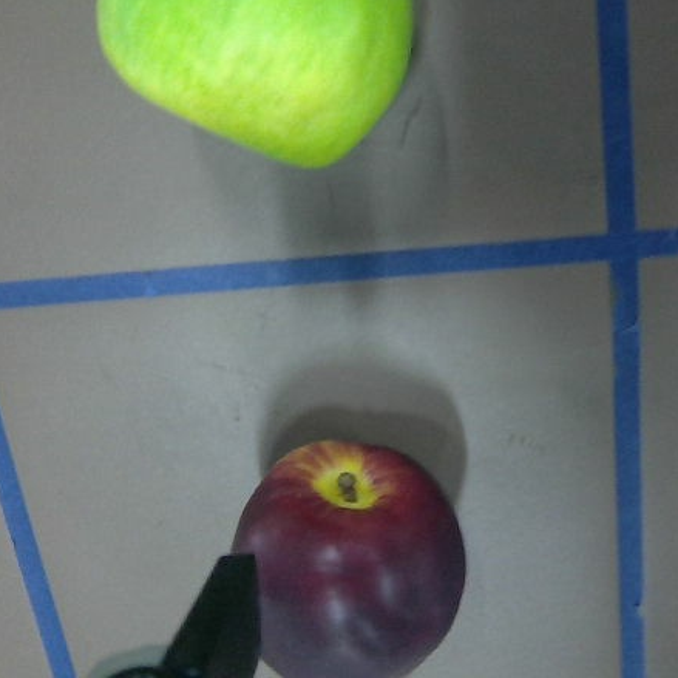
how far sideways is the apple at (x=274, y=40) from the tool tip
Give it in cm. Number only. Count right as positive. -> -4.5
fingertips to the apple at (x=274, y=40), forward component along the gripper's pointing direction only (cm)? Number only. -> 1.6
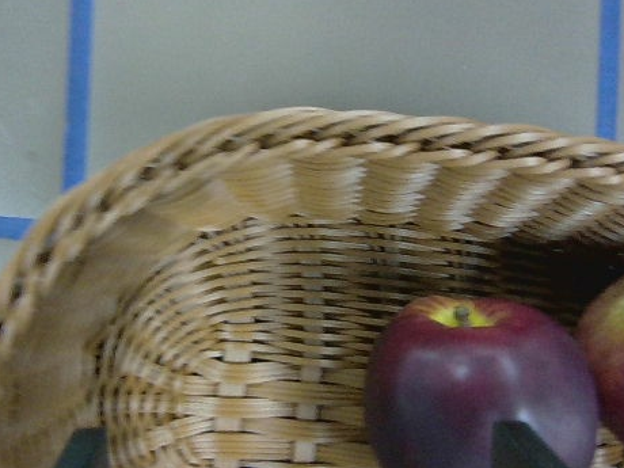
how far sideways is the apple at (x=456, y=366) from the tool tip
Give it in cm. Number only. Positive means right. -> 5.5
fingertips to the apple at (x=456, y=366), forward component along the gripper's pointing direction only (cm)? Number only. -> 4.4
